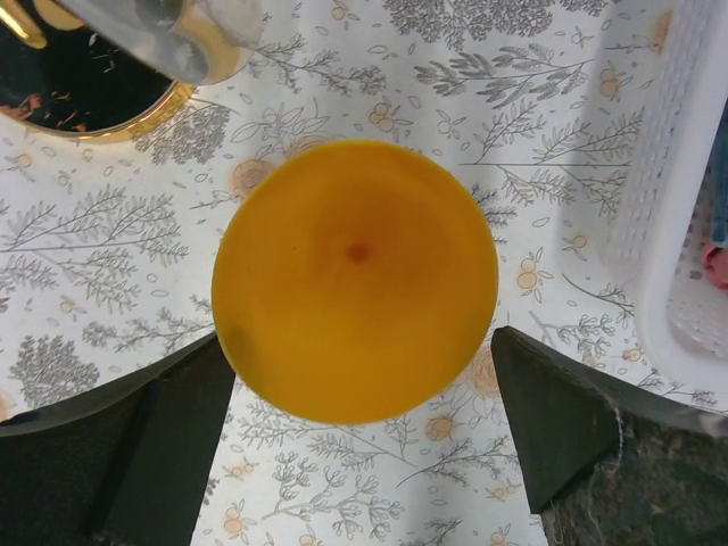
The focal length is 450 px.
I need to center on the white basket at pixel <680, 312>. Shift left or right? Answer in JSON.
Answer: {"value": "right"}
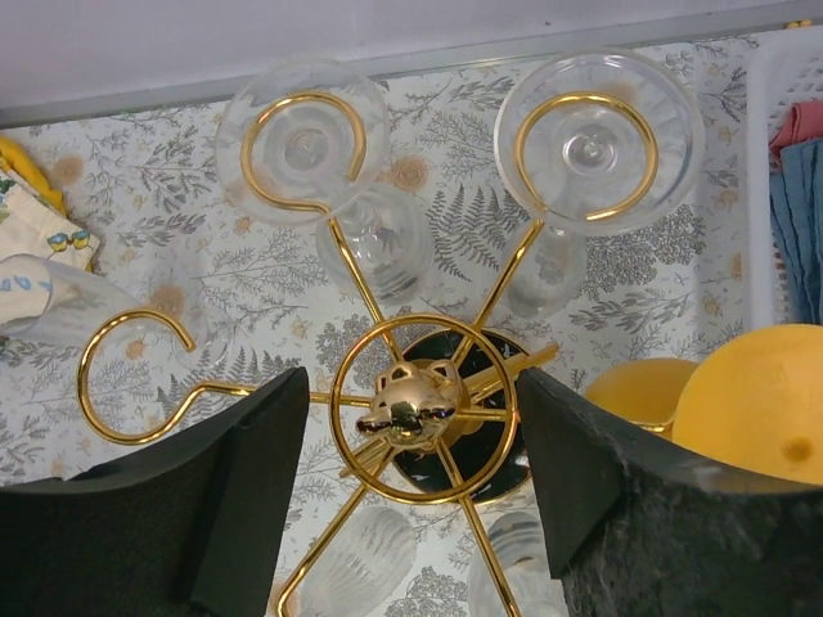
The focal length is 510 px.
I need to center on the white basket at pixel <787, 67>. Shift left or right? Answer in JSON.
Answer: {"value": "right"}
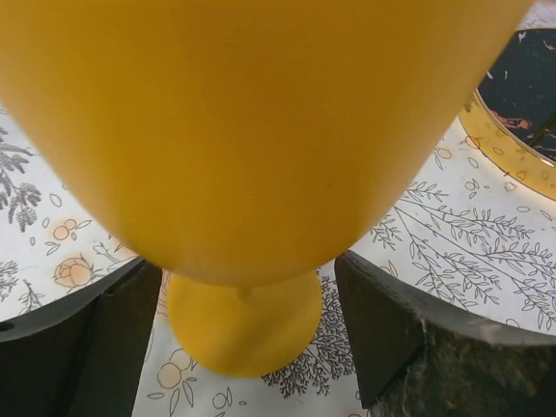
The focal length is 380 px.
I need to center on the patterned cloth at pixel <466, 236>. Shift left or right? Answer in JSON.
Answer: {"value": "right"}
